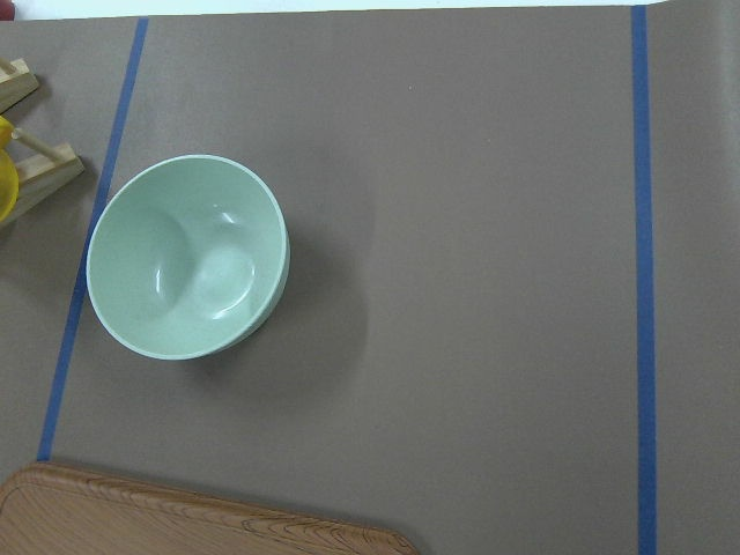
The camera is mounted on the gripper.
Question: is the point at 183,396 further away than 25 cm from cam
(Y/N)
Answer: Y

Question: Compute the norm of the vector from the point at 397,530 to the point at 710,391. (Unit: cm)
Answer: 20.9 cm

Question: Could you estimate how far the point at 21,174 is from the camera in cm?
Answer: 41.5 cm

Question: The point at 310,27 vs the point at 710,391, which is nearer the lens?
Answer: the point at 710,391

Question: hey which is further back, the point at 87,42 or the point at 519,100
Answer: the point at 87,42

